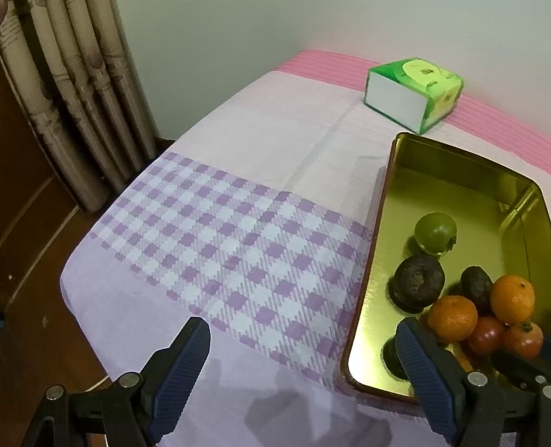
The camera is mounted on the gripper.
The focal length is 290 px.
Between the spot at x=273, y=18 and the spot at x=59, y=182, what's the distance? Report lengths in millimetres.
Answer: 955 millimetres
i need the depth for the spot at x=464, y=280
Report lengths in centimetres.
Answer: 18.2 centimetres
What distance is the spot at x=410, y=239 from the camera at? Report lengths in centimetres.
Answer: 23.1 centimetres
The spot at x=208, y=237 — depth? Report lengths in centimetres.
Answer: 25.0 centimetres
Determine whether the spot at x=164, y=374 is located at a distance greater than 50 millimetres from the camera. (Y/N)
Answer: Y
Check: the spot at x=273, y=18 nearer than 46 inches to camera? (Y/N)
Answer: Y
